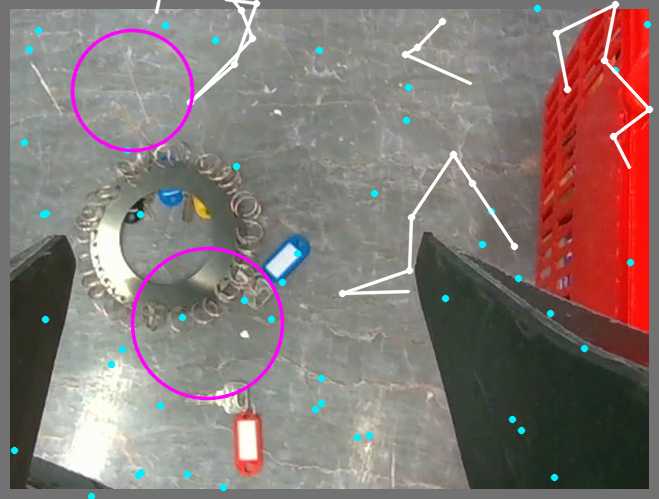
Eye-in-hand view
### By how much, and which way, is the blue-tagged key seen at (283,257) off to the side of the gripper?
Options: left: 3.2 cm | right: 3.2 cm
right: 3.2 cm

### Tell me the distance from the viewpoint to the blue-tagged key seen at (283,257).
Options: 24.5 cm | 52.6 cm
52.6 cm

